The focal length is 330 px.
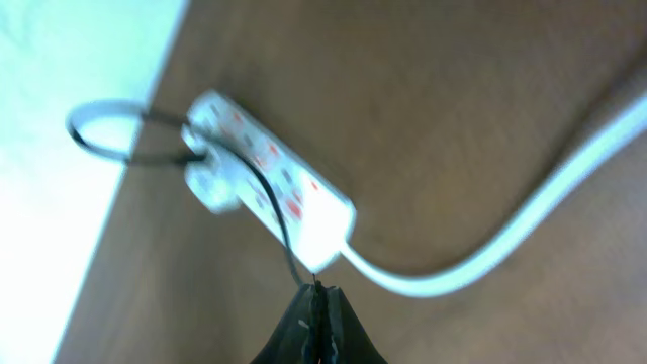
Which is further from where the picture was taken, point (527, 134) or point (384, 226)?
point (384, 226)

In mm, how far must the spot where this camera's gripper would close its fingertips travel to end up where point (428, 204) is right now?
187

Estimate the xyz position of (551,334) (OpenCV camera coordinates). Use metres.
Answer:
(0.160, 0.106, 0.225)

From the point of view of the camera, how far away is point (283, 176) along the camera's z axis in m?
0.298

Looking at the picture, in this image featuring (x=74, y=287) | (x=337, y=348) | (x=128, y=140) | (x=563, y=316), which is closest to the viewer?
(x=337, y=348)

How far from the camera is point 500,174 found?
0.234m

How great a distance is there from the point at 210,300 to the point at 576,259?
362 mm

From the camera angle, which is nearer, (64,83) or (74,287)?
(64,83)

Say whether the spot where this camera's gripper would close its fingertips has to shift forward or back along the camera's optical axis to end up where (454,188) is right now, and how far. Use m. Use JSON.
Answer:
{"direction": "forward", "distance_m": 0.155}

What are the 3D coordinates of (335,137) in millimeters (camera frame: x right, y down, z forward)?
(13, -40, 298)

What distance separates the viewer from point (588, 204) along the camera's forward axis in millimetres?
210

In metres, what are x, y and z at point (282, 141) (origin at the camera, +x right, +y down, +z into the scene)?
(-0.038, -0.040, 0.326)

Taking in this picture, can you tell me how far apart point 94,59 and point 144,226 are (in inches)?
8.66

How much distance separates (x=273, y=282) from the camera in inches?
13.53

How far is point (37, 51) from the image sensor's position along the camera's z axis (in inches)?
11.97

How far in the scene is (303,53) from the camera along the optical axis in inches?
12.12

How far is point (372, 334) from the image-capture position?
29.2 centimetres

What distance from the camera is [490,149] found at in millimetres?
236

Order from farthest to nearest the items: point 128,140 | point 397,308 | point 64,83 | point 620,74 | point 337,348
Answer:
1. point 128,140
2. point 64,83
3. point 397,308
4. point 620,74
5. point 337,348

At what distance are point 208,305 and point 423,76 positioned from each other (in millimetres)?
346

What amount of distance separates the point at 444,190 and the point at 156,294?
403 millimetres

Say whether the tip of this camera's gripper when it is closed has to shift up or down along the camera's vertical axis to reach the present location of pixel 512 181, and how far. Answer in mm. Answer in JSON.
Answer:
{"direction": "up", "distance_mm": 35}

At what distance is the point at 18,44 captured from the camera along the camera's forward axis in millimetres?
292

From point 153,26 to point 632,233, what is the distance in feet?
1.523

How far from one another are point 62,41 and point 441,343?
1.441 feet

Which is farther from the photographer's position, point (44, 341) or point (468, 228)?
point (44, 341)

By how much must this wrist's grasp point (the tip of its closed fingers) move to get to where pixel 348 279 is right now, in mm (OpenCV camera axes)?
(25, 55, 205)
